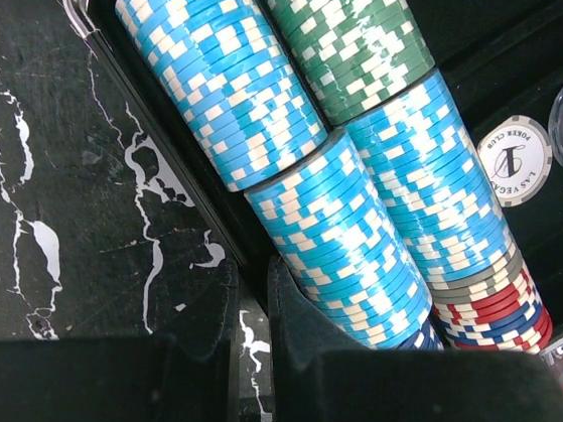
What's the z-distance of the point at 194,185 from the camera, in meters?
0.138 m

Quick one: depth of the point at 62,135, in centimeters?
15.1 cm

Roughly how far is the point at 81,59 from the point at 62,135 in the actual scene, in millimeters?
30 mm

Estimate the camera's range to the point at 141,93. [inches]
5.2 in

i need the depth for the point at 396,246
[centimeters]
13.2 cm

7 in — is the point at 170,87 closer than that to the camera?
yes

